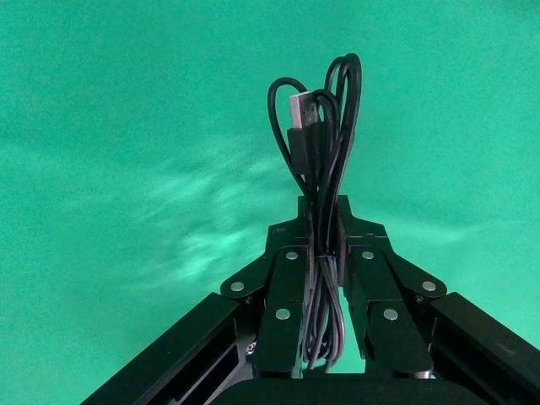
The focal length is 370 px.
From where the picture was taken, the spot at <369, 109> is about 25 cm away.
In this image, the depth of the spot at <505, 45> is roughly 25 cm.
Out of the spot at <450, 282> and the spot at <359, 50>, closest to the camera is the spot at <359, 50>.
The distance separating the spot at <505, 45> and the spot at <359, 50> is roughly 11 cm.
